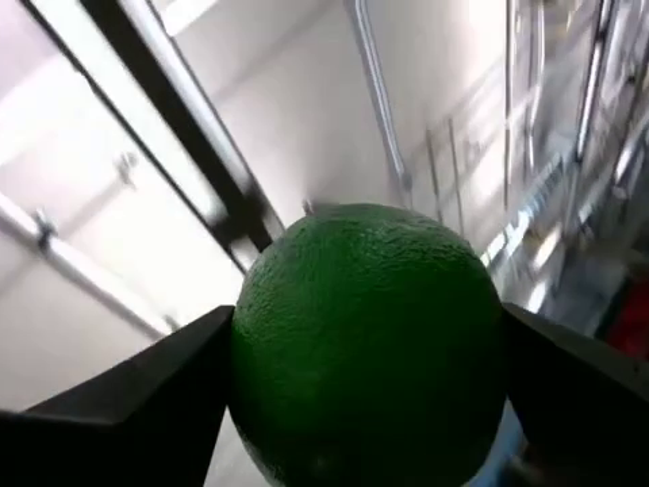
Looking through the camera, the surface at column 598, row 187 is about 5.09 m away.
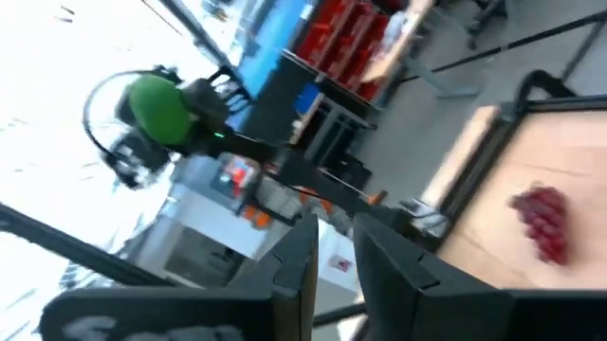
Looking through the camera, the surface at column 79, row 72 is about 2.85 m away.
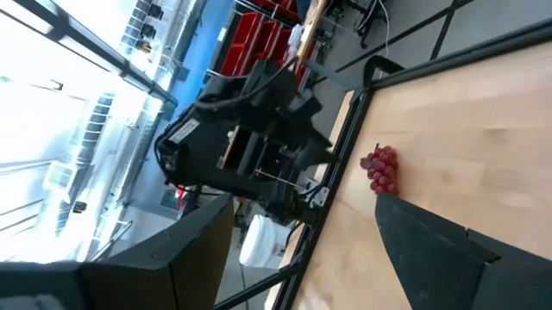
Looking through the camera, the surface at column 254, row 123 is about 0.49 m away.
